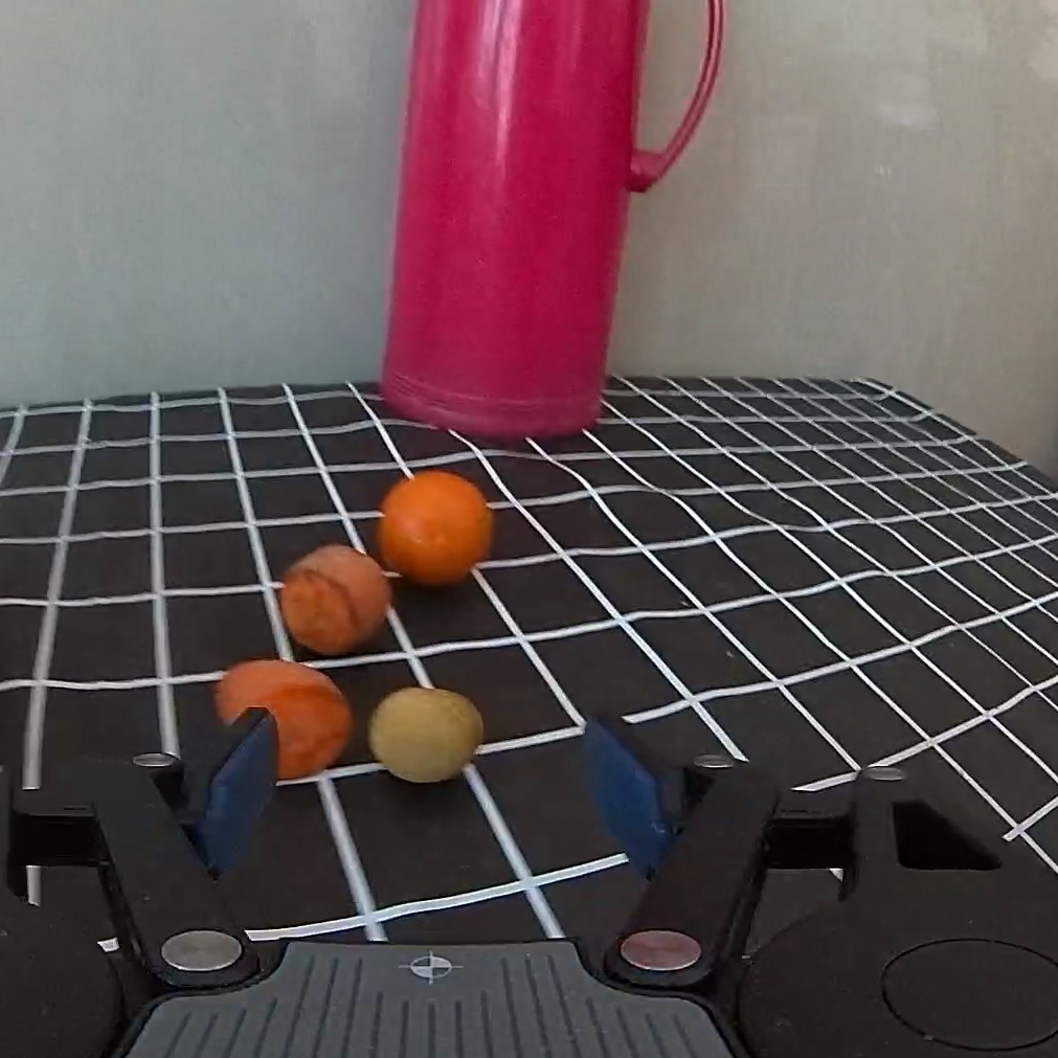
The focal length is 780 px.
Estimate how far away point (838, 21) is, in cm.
47.1
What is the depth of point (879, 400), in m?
0.573
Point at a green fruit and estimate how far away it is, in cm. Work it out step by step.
Location: (425, 733)
Edge pixels: (367, 735), (482, 735)
Size in the image = 482 - 367 = 115 px
Real size ≈ 2.8 cm
Depth = focal length · real size / size in the image = 780 · 2.8 / 115 = 19.0 cm
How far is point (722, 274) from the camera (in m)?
0.549
